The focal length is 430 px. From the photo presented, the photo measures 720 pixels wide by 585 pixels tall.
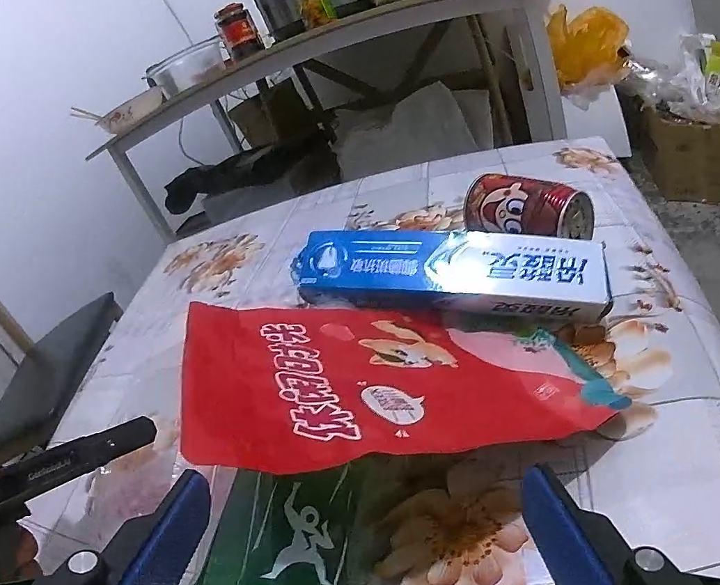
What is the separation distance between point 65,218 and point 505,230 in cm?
163.2

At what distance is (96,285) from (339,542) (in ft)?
5.430

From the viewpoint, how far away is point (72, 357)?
69.4 cm

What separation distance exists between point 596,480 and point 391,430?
0.364 ft

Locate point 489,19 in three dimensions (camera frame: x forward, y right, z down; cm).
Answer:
(154.1, 54.7, -121.9)

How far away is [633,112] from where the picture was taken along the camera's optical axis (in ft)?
4.197

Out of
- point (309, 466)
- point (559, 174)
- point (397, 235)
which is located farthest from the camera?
point (559, 174)

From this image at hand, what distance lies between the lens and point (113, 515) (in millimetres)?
255

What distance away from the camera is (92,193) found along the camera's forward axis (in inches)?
57.78

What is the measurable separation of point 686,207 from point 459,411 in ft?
4.554

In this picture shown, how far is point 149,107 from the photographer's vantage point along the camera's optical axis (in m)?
0.970

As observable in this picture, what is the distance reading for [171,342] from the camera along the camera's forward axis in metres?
0.434

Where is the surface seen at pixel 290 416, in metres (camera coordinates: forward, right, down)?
(0.154, -0.026, 0.046)

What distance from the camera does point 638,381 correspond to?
203 mm

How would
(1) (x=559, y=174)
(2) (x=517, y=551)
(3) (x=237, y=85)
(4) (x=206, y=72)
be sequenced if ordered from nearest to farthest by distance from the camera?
1. (2) (x=517, y=551)
2. (1) (x=559, y=174)
3. (3) (x=237, y=85)
4. (4) (x=206, y=72)

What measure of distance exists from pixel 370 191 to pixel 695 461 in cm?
49.4

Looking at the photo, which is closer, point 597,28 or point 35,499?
point 35,499

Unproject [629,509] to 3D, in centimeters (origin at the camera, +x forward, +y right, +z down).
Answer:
(15.1, 12.7, 9.5)

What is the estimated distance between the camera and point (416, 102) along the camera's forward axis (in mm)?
1279

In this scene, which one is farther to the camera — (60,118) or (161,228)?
(60,118)

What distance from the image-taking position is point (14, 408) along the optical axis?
0.645m

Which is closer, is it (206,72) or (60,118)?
(206,72)

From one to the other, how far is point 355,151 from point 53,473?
1172 millimetres
